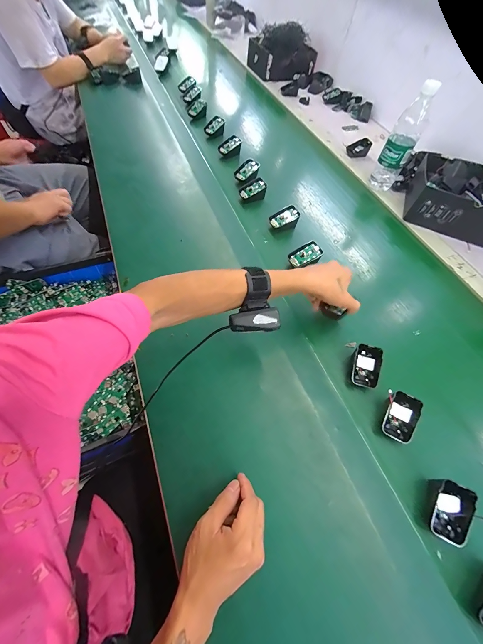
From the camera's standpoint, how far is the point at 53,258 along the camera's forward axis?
64.4 cm

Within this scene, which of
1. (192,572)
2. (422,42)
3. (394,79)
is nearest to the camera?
(192,572)

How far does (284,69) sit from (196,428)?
57.19 inches

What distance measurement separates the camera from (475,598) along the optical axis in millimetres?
305

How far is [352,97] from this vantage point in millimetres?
983

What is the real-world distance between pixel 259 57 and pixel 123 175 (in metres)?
0.900

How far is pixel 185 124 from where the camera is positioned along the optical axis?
88.7 cm

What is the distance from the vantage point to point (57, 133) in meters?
1.160

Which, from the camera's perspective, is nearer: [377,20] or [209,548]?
[209,548]

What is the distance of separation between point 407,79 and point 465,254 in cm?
68.7

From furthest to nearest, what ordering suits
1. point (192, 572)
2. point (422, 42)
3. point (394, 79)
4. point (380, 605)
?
point (394, 79), point (422, 42), point (380, 605), point (192, 572)

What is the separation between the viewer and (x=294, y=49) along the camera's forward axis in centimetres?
105.5

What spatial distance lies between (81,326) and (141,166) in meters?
0.692

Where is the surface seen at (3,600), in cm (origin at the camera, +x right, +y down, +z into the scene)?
(-18.9, 22.1, 20.5)

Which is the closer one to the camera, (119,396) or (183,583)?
(183,583)

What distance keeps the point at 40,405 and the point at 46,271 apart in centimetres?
55.1

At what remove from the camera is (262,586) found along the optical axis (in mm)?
319

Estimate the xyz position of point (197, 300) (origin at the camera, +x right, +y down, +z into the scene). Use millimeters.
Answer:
(-55, -27, 325)

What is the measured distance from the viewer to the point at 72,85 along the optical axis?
1041 mm

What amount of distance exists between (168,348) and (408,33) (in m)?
1.208

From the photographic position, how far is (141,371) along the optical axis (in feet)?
1.466

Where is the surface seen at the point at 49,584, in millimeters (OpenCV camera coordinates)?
(-216, 296, 291)
